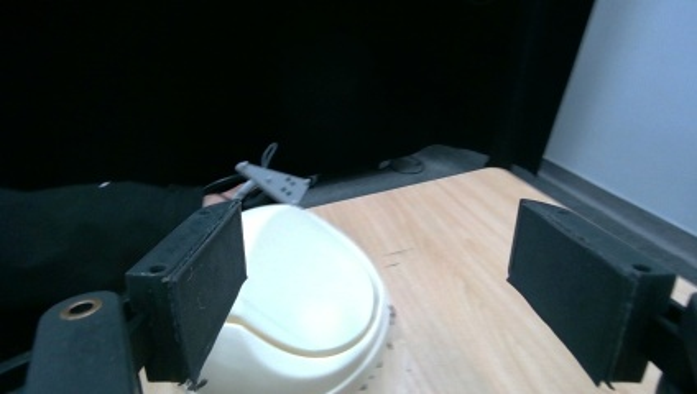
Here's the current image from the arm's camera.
Hey, which is nearer the camera, the dome @ (313, 296) or point (71, 192)? Use a full sentence.
=> Of the dome @ (313, 296) and point (71, 192), nearest the camera position is the dome @ (313, 296).
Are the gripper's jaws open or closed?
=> They are open.
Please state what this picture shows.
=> The picture shows a smooth, rounded white object on a light wooden surface, seen between the two dark jaws of a gripper.
Where along the depth axis is point (627, 171), counting from the camera (cm)? Use a full sentence.
=> Seen from the camera, point (627, 171) lies at a depth of 141 centimetres.
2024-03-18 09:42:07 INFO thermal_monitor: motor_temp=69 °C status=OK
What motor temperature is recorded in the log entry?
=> The recorded motor temperature is 69 °C.
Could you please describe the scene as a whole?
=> Two dark gripper jaws frame a light wood-grain surface, with a rounded white object near the left jaw. Behind it are a grey metallic piece with small holes and a very dark background. A pale wall is visible at the upper right.
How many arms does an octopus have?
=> An octopus has eight arms.
